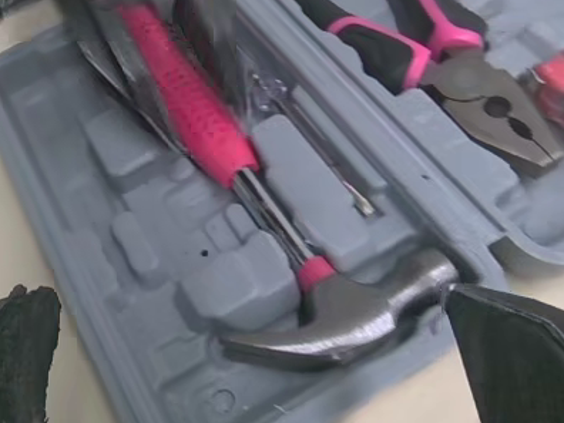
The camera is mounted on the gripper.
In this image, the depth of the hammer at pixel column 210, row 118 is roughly 20.6 centimetres.
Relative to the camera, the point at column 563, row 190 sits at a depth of 19.9 centimetres.
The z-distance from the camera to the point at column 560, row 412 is 7.2 centimetres.
